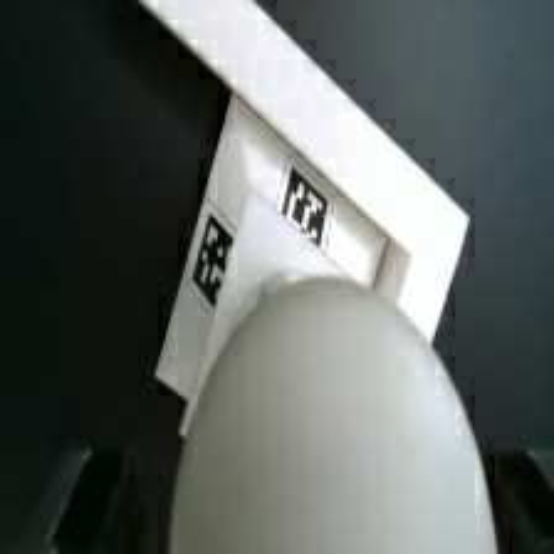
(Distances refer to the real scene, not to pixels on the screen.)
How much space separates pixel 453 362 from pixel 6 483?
0.238 metres

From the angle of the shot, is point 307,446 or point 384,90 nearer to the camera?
point 307,446

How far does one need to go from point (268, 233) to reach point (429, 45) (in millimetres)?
113

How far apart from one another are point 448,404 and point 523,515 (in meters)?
0.016

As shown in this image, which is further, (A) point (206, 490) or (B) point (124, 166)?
(B) point (124, 166)

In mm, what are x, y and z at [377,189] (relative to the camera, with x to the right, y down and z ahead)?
(42, -20, 170)

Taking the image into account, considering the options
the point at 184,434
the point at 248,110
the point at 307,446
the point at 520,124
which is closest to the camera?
the point at 307,446

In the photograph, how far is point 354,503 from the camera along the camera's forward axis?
0.223 ft

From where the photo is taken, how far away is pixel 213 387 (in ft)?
0.258

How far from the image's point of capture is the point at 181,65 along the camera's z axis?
18.6cm

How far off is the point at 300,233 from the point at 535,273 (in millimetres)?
152

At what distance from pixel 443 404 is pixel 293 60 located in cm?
10.8

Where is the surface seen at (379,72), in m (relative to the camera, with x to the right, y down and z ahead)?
(0.049, -0.056, 0.195)

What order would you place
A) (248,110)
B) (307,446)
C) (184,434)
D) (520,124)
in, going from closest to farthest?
(307,446)
(184,434)
(248,110)
(520,124)

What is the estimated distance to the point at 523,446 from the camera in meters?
0.224

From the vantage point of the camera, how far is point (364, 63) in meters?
0.193

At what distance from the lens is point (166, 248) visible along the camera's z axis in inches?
7.64

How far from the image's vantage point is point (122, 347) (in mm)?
197

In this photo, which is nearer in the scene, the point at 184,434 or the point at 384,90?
the point at 184,434

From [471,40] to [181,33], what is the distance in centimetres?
14.2

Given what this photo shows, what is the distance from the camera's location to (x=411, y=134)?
199 mm

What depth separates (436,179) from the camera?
0.202 m

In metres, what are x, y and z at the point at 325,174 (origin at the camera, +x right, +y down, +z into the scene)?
(0.019, -0.024, 0.168)
